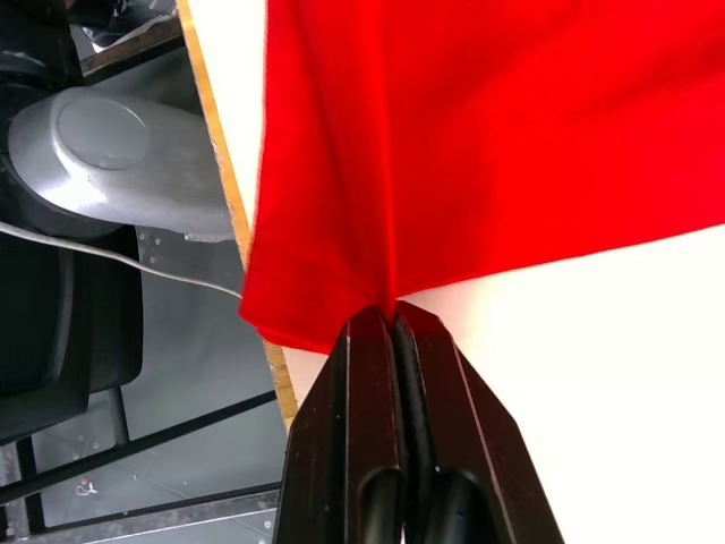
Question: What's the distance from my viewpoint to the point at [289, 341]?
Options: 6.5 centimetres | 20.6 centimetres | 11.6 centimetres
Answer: 11.6 centimetres

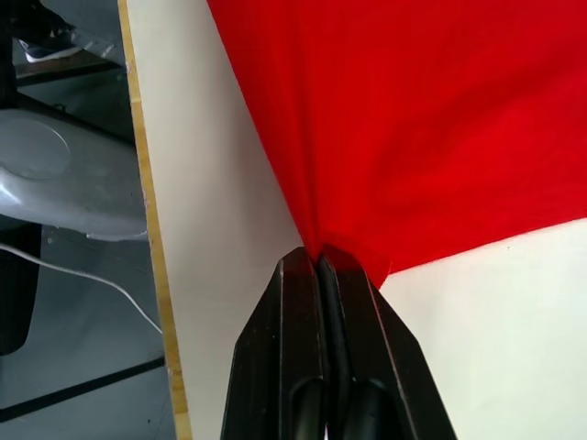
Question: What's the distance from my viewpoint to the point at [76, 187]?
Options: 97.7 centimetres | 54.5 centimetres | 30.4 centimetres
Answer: 30.4 centimetres

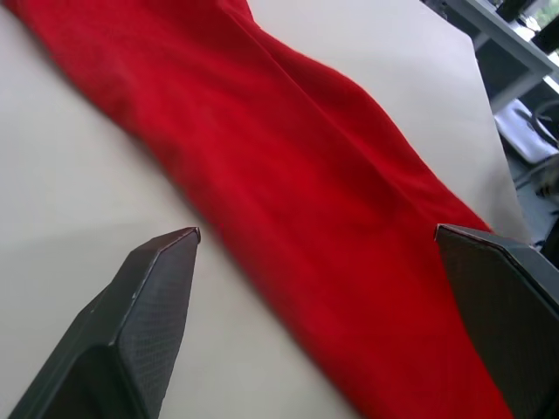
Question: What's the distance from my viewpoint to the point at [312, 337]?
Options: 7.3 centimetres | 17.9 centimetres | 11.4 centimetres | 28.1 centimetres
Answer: 11.4 centimetres

